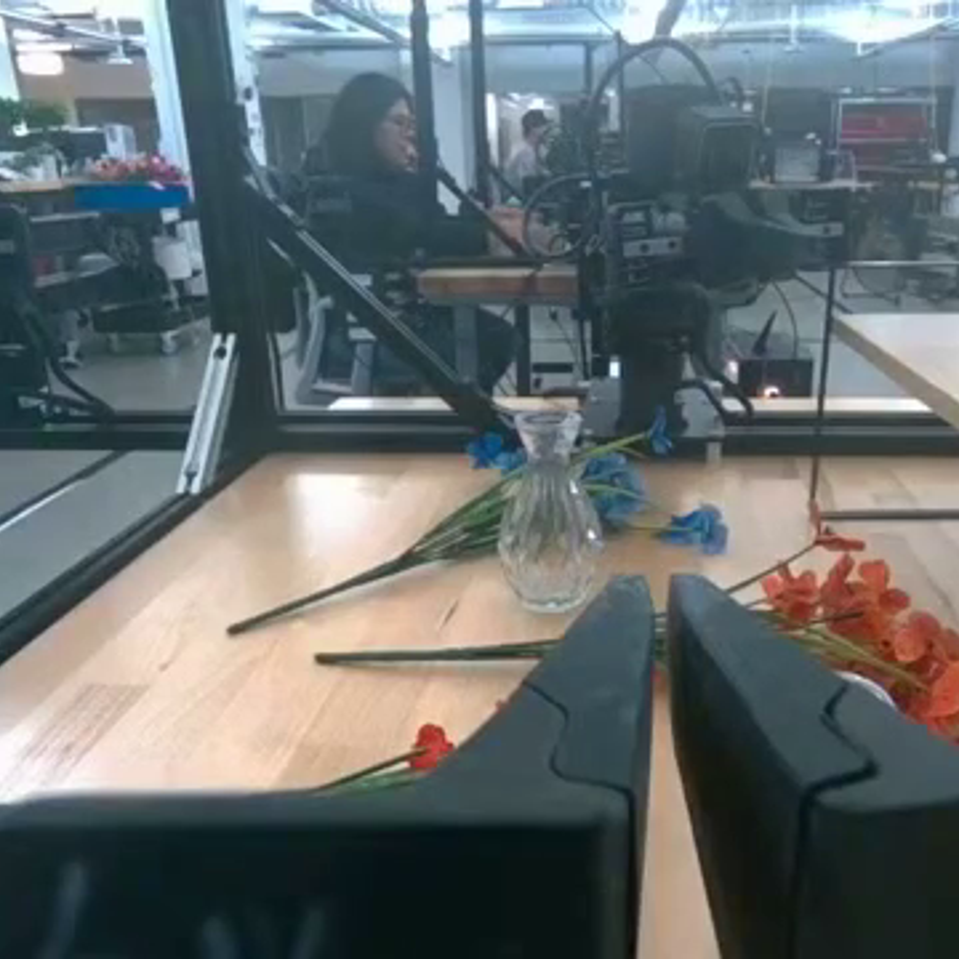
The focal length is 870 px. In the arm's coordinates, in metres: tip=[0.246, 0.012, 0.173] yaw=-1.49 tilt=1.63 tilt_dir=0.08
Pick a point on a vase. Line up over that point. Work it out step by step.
Vase: pixel (552, 534)
Where the gripper would land: below the picture
Gap right in the picture ≈ -0.031 m
Gap up in the picture ≈ 0.357 m
Picture right, in the arm's axes = (cos(yaw), sin(yaw)) = (cos(-1.49), sin(-1.49)) = (0.081, -0.997)
Picture up, in the arm's axes = (-sin(yaw), cos(yaw)) = (0.997, 0.081)
Move = gap right × picture right + gap up × picture up = -0.031 × (0.081, -0.997) + 0.357 × (0.997, 0.081) = (0.353, 0.060) m
Goal = tip + move = (0.246, 0.012) + (0.353, 0.060) = (0.599, 0.072) m
Distance to move = √(0.353² + 0.060²) = 0.358 m
Lined up already (within 0.02 m)? 0.358 ≥ 0.02, so no
